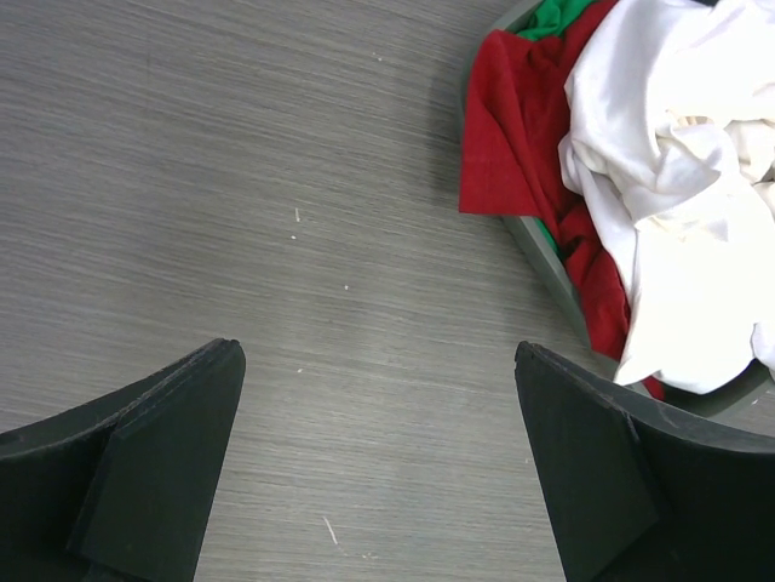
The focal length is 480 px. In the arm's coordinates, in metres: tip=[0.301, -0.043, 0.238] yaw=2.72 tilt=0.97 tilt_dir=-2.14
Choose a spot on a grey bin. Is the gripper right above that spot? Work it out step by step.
Grey bin: at (744, 391)
Where the gripper would land: (322, 338)
Error right in the picture ≈ 0.323 m
Error up in the picture ≈ -0.043 m
Picture right, in the arm's axes = (cos(yaw), sin(yaw)) = (cos(2.72), sin(2.72)) = (-0.912, 0.409)
Picture up, in the arm's axes = (-sin(yaw), cos(yaw)) = (-0.409, -0.912)
Move = error right × picture right + error up × picture up = 0.323 × (-0.912, 0.409) + (-0.043) × (-0.409, -0.912) = (-0.277, 0.171) m
Target = tip + move = (0.301, -0.043) + (-0.277, 0.171) = (0.024, 0.128) m
Distance to move = √((-0.277)² + 0.171²) = 0.326 m
Lined up (within 0.02 m)? 0.326 ≥ 0.02, so no
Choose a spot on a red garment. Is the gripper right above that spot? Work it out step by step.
Red garment: at (517, 114)
Where the gripper would land: (322, 338)
Error right in the picture ≈ 0.126 m
Error up in the picture ≈ 0.154 m
Picture right, in the arm's axes = (cos(yaw), sin(yaw)) = (cos(2.72), sin(2.72)) = (-0.912, 0.409)
Picture up, in the arm's axes = (-sin(yaw), cos(yaw)) = (-0.409, -0.912)
Move = error right × picture right + error up × picture up = 0.126 × (-0.912, 0.409) + 0.154 × (-0.409, -0.912) = (-0.178, -0.089) m
Target = tip + move = (0.301, -0.043) + (-0.178, -0.089) = (0.123, -0.132) m
Distance to move = √((-0.178)² + (-0.089)²) = 0.199 m
Lined up (within 0.02 m)? 0.199 ≥ 0.02, so no
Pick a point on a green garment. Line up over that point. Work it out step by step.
Green garment: at (552, 17)
Where the gripper would land: (322, 338)
Error right in the picture ≈ 0.163 m
Error up in the picture ≈ 0.238 m
Picture right, in the arm's axes = (cos(yaw), sin(yaw)) = (cos(2.72), sin(2.72)) = (-0.912, 0.409)
Picture up, in the arm's axes = (-sin(yaw), cos(yaw)) = (-0.409, -0.912)
Move = error right × picture right + error up × picture up = 0.163 × (-0.912, 0.409) + 0.238 × (-0.409, -0.912) = (-0.246, -0.150) m
Target = tip + move = (0.301, -0.043) + (-0.246, -0.150) = (0.055, -0.193) m
Distance to move = √((-0.246)² + (-0.150)²) = 0.288 m
Already lined up (within 0.02 m)? 0.288 ≥ 0.02, so no
